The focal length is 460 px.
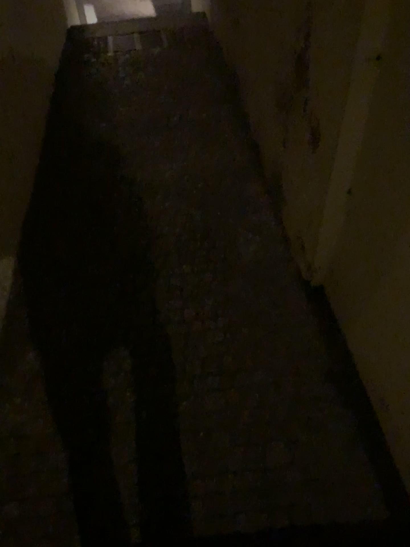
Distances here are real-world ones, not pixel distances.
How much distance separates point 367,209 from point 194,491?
1.03 m

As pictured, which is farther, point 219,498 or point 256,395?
point 256,395

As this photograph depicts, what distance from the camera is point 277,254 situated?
209 centimetres

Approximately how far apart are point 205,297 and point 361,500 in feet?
3.06

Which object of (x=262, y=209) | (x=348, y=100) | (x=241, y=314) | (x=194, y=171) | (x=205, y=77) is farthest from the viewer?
(x=205, y=77)

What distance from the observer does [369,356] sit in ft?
5.06

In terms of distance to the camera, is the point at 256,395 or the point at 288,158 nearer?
the point at 256,395

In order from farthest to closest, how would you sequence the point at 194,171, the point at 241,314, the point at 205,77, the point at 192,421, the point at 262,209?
the point at 205,77, the point at 194,171, the point at 262,209, the point at 241,314, the point at 192,421

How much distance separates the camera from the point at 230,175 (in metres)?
2.51

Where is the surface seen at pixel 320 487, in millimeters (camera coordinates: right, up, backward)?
(355, -670, -1395)

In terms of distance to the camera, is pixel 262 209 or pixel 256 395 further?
pixel 262 209

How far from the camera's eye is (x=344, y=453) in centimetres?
146

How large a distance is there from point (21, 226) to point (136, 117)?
3.95 feet

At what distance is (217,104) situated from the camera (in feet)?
10.1

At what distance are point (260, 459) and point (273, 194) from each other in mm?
1339

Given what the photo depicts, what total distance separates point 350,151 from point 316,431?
91cm

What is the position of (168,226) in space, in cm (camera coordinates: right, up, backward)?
(-18, 20, -226)

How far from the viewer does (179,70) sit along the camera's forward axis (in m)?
3.49

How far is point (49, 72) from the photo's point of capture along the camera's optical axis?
3143 millimetres

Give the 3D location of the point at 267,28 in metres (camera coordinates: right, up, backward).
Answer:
(0.28, 1.08, -2.06)

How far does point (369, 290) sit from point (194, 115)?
6.38ft

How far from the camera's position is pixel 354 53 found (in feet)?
4.00

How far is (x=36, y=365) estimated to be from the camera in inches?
68.5
